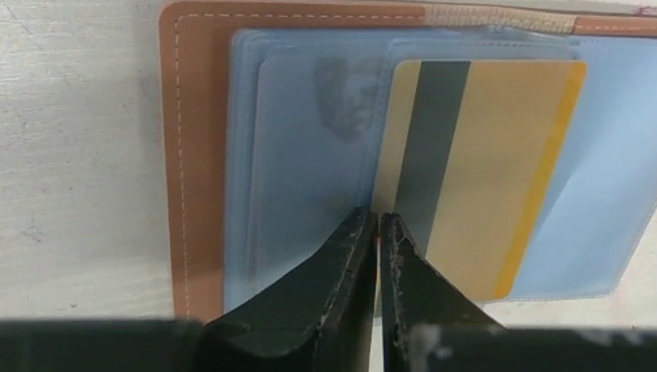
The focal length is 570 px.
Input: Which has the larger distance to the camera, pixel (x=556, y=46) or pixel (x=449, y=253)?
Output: pixel (x=449, y=253)
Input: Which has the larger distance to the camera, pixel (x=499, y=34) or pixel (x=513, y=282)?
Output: pixel (x=513, y=282)
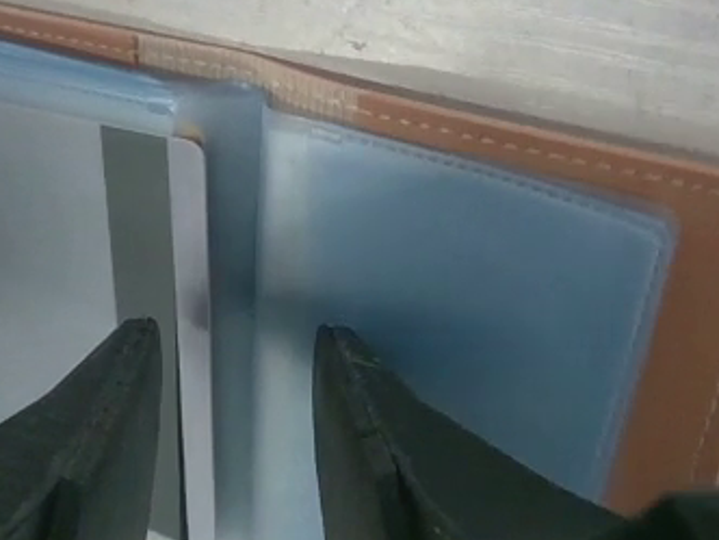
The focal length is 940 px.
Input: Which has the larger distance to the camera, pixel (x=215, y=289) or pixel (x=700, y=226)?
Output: pixel (x=215, y=289)
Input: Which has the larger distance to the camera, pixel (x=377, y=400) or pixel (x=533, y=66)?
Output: pixel (x=533, y=66)
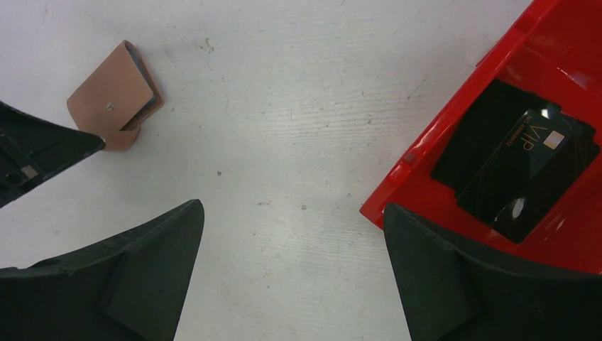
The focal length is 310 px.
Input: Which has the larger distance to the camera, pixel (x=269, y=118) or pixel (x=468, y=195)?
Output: pixel (x=269, y=118)
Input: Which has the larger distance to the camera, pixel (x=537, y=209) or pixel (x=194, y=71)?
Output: pixel (x=194, y=71)
